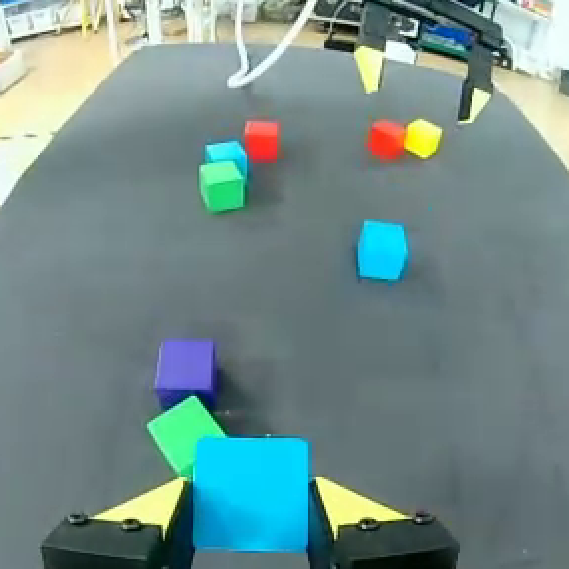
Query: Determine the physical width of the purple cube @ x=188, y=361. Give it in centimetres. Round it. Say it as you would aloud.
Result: three centimetres
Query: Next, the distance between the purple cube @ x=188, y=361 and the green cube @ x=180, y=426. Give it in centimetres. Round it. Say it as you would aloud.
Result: four centimetres
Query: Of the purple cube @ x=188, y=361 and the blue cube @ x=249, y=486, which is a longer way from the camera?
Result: the purple cube
